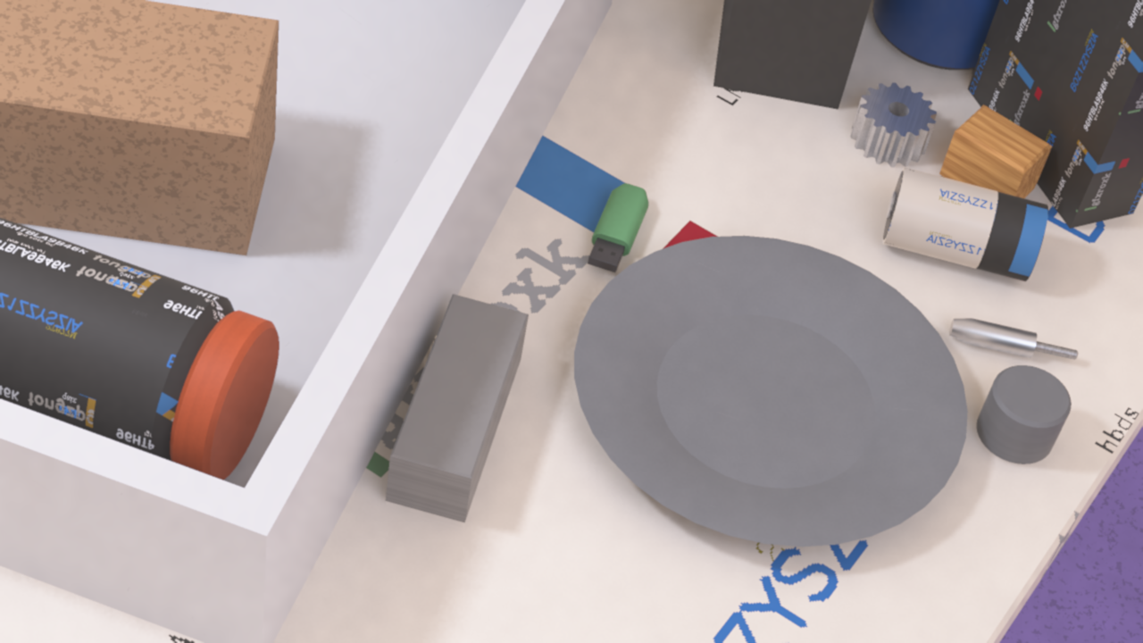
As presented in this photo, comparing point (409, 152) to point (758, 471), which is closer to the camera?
point (758, 471)

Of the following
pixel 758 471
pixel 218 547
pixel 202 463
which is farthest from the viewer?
pixel 758 471

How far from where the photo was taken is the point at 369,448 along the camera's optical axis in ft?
2.531

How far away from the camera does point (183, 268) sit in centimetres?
82.5

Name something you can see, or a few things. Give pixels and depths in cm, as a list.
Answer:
- gear [893,124]: 91.0 cm
- plate [771,390]: 82.2 cm

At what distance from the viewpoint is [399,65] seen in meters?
0.917

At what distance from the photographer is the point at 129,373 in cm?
71.5

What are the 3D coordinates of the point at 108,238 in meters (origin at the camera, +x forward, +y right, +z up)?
(0.830, -0.181, 0.032)

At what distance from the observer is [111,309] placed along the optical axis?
28.41 inches

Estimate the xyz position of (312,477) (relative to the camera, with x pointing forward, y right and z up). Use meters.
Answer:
(0.698, -0.085, -0.051)

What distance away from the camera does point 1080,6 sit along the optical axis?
0.867 m

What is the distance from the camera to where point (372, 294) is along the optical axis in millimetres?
733

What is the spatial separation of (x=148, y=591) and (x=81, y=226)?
0.180m

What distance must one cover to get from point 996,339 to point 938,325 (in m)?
0.025

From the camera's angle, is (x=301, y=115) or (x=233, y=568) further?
(x=301, y=115)

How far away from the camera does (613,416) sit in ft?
2.599

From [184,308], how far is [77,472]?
3.09 inches

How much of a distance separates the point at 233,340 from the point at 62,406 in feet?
0.206
